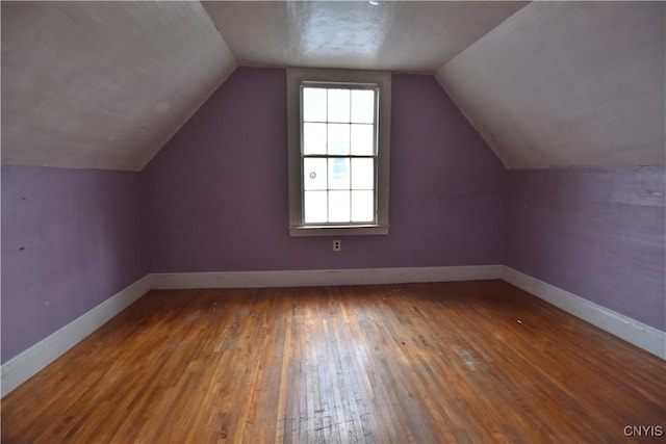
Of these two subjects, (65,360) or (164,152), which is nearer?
(65,360)

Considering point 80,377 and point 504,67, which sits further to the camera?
point 504,67

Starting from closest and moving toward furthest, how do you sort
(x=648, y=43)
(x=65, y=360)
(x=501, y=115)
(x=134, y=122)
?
(x=648, y=43)
(x=65, y=360)
(x=134, y=122)
(x=501, y=115)

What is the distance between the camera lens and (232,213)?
357 cm

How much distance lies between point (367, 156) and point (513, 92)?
1.47 meters

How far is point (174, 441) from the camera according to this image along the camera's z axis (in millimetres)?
1504

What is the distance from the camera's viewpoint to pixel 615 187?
2568 millimetres

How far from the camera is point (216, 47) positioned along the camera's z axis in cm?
275

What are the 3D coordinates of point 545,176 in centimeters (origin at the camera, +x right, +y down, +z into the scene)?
(210, -45, 329)

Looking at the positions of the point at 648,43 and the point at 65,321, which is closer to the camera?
the point at 648,43

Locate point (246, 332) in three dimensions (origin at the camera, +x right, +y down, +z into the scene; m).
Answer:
(-0.68, 0.86, 2.61)

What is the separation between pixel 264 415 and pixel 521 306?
8.47 ft

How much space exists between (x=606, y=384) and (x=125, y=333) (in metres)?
3.26

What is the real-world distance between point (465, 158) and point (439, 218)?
2.44 feet

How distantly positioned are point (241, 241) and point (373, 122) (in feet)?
6.35

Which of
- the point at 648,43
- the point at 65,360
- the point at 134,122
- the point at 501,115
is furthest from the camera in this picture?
the point at 501,115

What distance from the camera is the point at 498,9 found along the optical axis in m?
2.18

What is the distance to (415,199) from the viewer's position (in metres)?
3.77

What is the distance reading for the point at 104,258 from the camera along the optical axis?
9.27ft

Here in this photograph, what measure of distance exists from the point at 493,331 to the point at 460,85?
237 cm

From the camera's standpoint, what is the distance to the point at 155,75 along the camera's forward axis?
2396mm

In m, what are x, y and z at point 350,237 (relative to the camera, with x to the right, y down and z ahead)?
(0.19, 0.17, 3.71)

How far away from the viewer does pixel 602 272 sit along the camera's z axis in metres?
2.70
